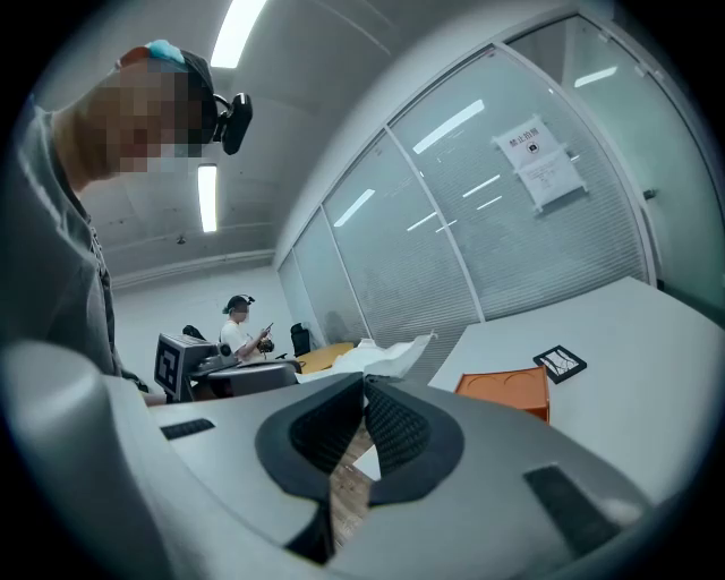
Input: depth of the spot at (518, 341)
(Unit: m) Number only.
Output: 0.56
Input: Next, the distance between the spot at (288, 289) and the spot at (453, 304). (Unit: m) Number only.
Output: 3.04
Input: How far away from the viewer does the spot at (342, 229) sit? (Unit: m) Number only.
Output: 1.73
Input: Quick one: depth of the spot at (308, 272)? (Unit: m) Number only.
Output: 2.47
